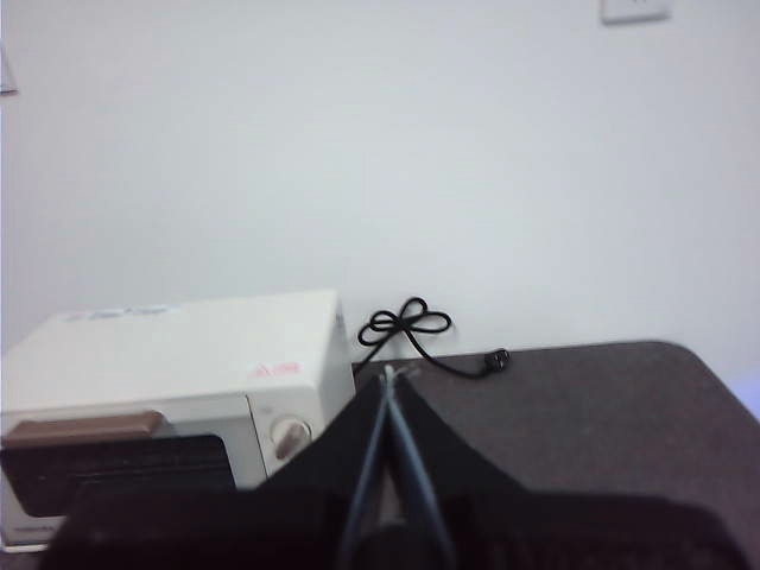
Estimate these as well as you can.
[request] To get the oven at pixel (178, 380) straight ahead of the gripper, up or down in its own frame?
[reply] Down
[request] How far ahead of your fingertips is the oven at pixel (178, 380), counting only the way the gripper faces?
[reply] 31.8 centimeters
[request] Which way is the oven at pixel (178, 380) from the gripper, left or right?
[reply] Left
